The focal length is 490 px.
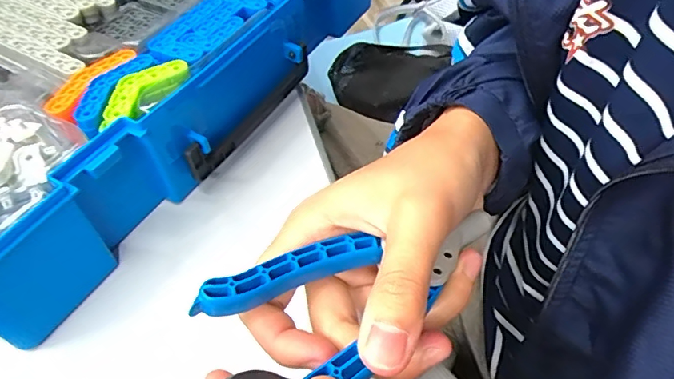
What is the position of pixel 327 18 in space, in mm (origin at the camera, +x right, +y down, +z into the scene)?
(-7, -128, 365)

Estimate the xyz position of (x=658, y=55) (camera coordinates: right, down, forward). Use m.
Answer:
(0.119, -0.050, 0.180)

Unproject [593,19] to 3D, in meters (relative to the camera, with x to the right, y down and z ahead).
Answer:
(0.109, -0.072, 0.207)

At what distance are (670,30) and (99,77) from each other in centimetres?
26.7

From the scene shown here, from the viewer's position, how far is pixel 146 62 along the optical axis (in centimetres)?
27.8

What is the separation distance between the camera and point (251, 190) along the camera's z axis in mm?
302

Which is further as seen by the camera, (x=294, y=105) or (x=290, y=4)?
(x=294, y=105)

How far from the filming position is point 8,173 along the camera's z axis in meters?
0.230

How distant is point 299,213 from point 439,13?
0.573 metres

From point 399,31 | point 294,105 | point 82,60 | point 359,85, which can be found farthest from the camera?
point 399,31

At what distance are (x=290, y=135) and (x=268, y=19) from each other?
7.5 centimetres

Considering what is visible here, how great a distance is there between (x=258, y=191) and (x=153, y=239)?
6.7 cm

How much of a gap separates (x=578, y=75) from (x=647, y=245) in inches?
3.17

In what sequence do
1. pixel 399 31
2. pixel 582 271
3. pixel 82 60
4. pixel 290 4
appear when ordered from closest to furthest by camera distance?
pixel 582 271
pixel 82 60
pixel 290 4
pixel 399 31

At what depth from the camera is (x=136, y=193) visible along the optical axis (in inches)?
10.66

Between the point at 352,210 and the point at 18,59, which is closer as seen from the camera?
the point at 352,210

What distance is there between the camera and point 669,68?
176mm

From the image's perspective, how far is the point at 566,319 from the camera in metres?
0.273

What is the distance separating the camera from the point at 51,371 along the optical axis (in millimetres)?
242

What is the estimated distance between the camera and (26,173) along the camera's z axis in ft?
0.786

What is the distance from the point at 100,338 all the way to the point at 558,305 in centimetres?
24.8

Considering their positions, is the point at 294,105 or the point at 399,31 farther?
the point at 399,31

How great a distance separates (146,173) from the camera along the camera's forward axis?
10.61 inches
